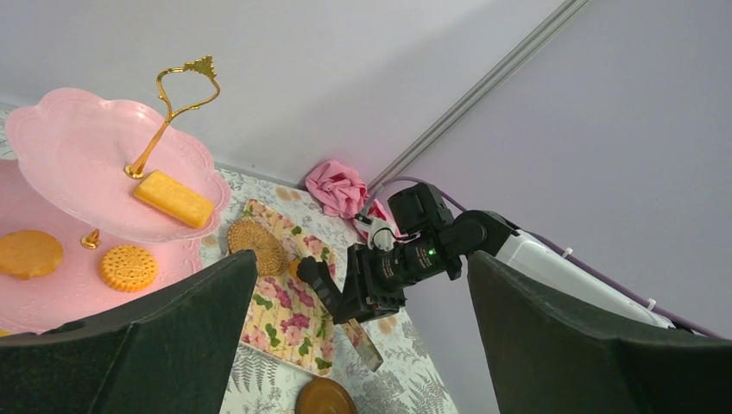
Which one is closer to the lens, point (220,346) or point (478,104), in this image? point (220,346)
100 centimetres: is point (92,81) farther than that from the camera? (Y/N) N
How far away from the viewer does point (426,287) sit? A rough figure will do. 91 centimetres
